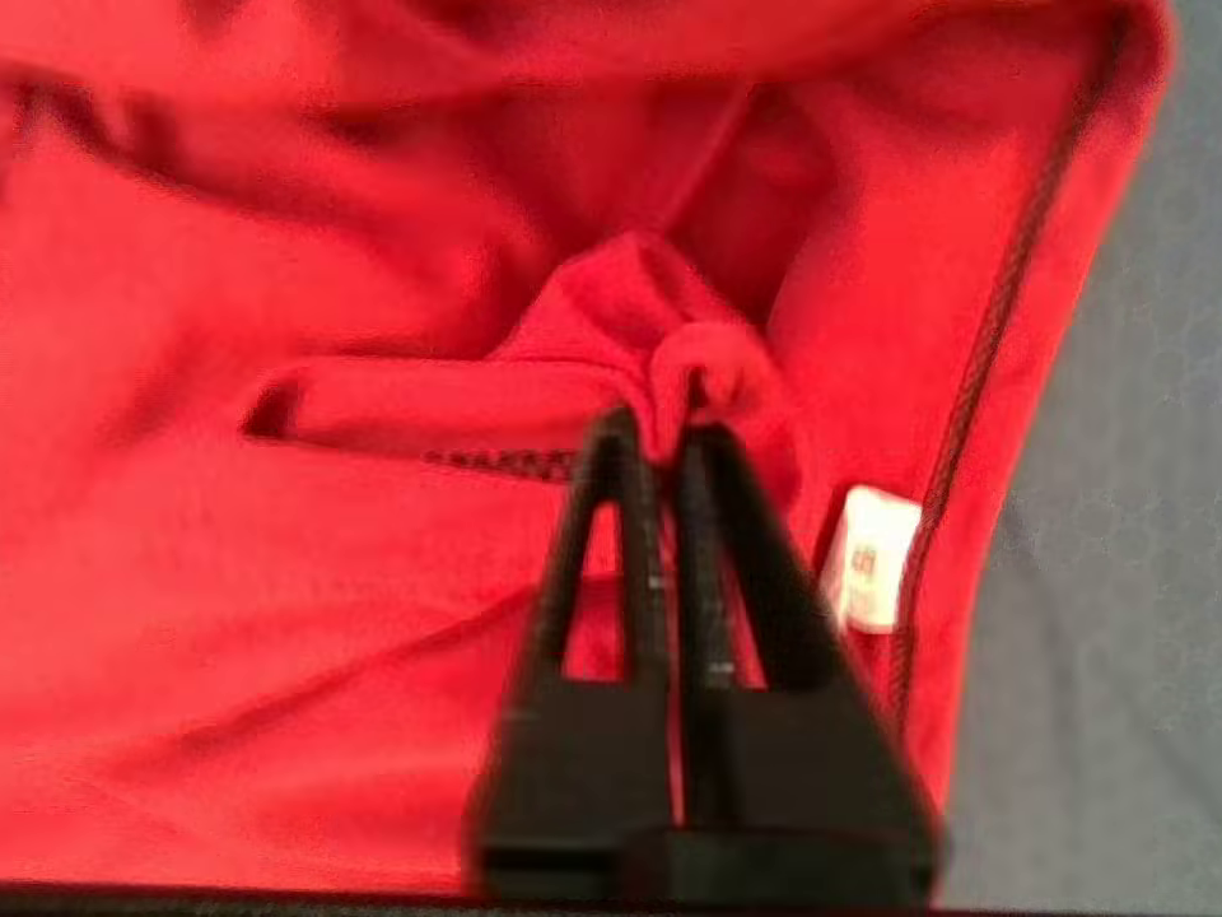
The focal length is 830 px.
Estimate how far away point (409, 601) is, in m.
0.14
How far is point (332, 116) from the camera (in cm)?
12.6
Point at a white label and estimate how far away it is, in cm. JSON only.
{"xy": [871, 561], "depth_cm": 15.0}
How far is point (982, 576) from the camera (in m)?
0.15
